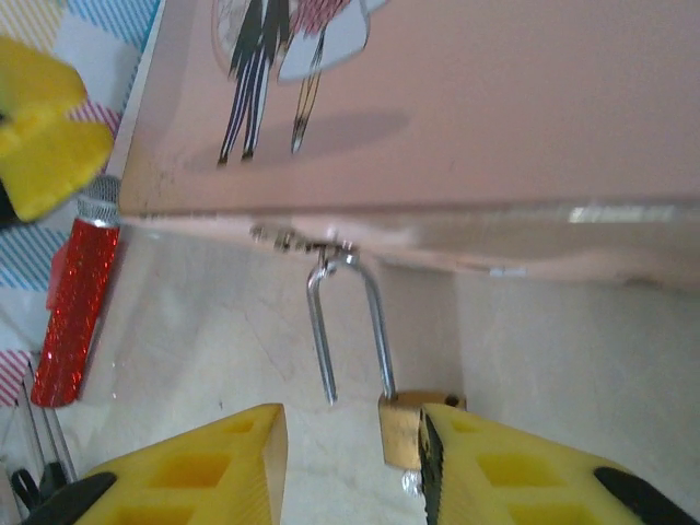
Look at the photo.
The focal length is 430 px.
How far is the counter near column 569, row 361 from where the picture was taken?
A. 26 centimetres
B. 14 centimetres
B. 14 centimetres
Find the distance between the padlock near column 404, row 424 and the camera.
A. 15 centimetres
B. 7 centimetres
A. 15 centimetres
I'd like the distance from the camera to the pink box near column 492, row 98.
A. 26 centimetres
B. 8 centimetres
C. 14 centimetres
B. 8 centimetres
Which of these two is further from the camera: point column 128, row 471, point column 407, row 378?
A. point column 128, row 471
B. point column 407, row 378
B. point column 407, row 378
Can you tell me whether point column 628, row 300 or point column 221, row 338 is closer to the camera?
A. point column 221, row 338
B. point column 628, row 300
B. point column 628, row 300
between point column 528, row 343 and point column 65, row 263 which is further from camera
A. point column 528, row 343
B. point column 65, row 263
B. point column 65, row 263
